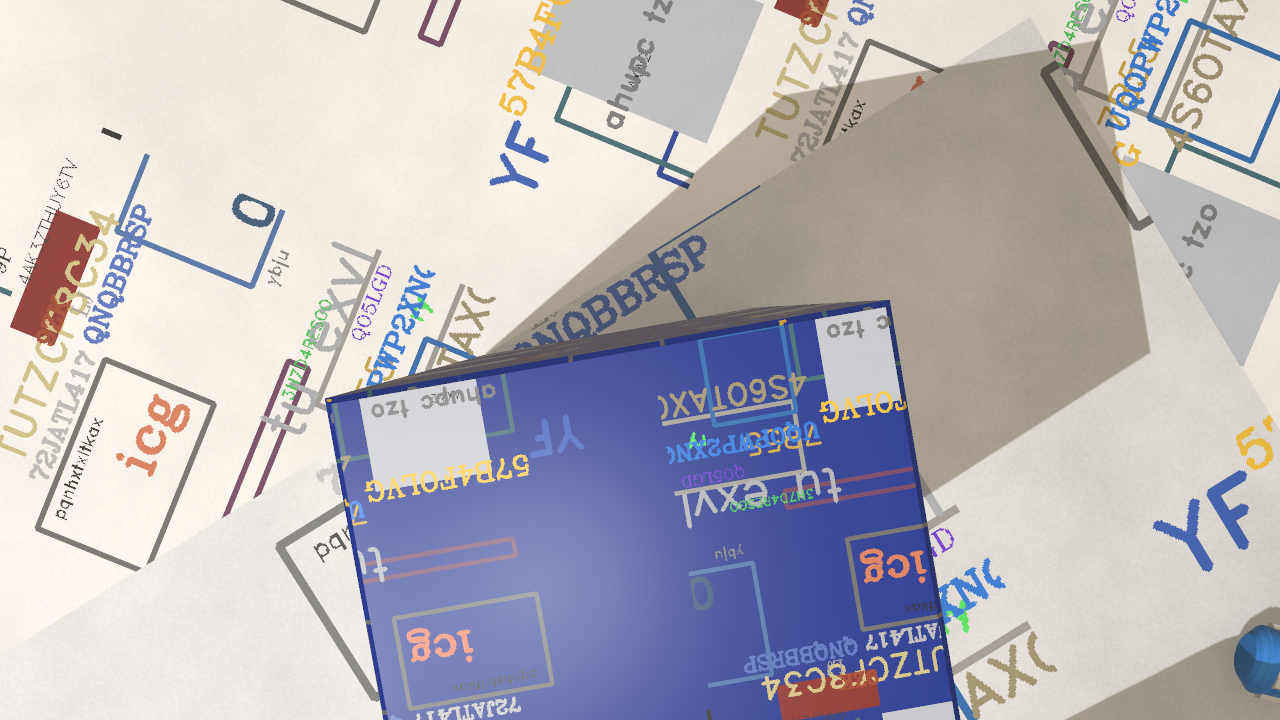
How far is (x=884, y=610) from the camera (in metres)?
0.17

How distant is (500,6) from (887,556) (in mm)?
227

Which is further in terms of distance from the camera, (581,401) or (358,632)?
(358,632)

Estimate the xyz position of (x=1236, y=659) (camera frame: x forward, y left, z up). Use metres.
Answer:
(0.359, -0.154, -0.077)

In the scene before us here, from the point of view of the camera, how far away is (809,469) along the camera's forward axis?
17.4 centimetres

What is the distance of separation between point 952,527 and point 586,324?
0.11 meters

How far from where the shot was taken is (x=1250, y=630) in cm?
35.9

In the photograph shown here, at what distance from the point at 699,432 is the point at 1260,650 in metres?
0.24

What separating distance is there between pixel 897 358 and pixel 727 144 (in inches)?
7.64

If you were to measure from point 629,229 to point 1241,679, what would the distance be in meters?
0.19

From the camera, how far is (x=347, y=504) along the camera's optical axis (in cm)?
17.4

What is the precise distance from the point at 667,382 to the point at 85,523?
0.796 ft

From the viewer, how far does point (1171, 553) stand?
364 millimetres

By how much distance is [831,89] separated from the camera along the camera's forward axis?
359 mm

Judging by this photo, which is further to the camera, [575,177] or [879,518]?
[575,177]

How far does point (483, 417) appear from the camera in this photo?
0.569ft

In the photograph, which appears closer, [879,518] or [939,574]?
[879,518]

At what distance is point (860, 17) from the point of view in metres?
0.36

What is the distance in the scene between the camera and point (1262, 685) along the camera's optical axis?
13.73 inches

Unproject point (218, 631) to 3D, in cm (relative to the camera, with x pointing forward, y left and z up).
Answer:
(36.3, 11.0, -7.1)

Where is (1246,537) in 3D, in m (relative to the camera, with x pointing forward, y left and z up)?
(0.364, -0.158, -0.046)
